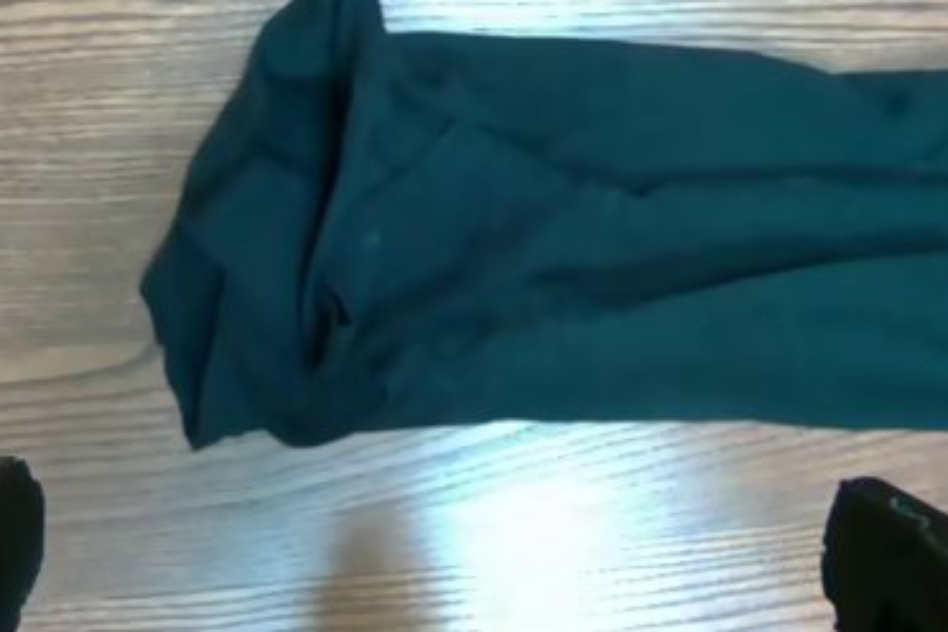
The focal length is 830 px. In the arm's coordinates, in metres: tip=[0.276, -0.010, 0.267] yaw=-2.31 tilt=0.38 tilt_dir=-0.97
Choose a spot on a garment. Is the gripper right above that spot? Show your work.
Garment: at (513, 228)
Where the gripper would land: (379, 235)
Gap right in the image: about 0.060 m
Gap up in the image: about 0.004 m
Image right, in the arm's axes = (cos(yaw), sin(yaw)) = (cos(-2.31), sin(-2.31)) = (-0.674, -0.739)
Image up, in the arm's axes = (-sin(yaw), cos(yaw)) = (0.739, -0.674)
Move = gap right * image right + gap up * image up = 0.060 * (-0.674, -0.739) + 0.004 * (0.739, -0.674) = (-0.037, -0.047) m
New position = tip + move = (0.276, -0.010) + (-0.037, -0.047) = (0.239, -0.057) m
Length of the move = sqrt((-0.037)^2 + (-0.047)^2) = 0.060 m
Lined up (within 0.02 m)? 0.060 >= 0.02, so no
